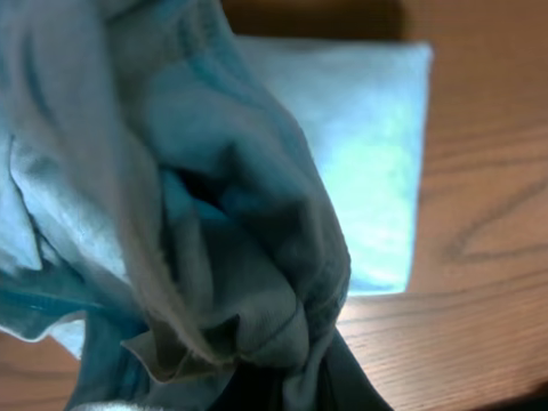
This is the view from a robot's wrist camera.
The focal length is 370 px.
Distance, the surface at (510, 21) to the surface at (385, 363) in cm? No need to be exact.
23 centimetres

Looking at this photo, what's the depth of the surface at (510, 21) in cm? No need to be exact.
19 centimetres

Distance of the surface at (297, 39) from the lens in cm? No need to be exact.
18 centimetres

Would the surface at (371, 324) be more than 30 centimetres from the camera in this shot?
No

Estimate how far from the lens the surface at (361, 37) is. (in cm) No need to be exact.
19 centimetres

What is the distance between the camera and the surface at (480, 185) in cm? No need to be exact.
22 centimetres

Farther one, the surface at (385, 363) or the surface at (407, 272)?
The surface at (385, 363)

